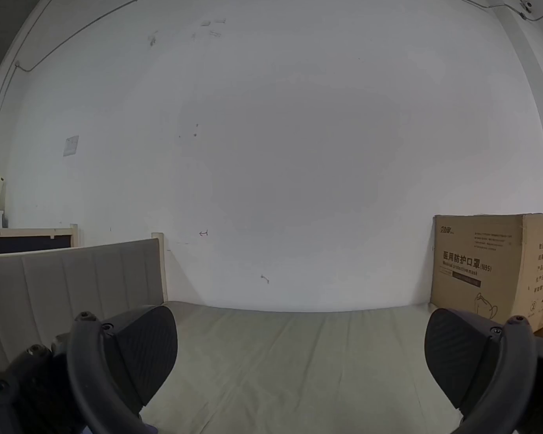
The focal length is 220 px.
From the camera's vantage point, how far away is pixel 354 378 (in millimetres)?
524

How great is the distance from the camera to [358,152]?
3.475 ft

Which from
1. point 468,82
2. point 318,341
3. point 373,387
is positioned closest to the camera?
point 373,387

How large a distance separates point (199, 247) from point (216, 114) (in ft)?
2.42

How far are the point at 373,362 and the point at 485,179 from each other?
4.168ft

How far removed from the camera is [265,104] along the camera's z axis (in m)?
1.12

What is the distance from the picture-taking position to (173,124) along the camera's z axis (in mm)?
1195

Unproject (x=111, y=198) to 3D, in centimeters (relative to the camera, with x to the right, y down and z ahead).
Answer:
(-106.7, -10.3, 125.2)

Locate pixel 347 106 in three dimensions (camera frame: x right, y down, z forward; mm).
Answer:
(403, -603, 1062)

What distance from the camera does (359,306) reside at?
1062mm

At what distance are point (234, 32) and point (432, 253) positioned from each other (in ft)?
6.12

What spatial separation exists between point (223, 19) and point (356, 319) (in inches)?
81.19

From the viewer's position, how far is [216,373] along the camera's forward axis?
0.57 meters

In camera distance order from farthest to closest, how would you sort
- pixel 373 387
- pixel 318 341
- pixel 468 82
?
pixel 468 82
pixel 318 341
pixel 373 387

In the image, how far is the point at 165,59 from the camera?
1215 millimetres

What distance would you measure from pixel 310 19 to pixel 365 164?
3.550 ft

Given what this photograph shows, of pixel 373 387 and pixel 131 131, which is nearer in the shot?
pixel 373 387

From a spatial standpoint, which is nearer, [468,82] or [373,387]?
[373,387]

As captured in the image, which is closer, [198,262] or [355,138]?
[355,138]

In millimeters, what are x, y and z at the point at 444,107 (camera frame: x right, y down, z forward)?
(1035, -662, 967)

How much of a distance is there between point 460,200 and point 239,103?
55.03 inches

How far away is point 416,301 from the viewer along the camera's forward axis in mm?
1017

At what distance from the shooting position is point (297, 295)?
3.622ft
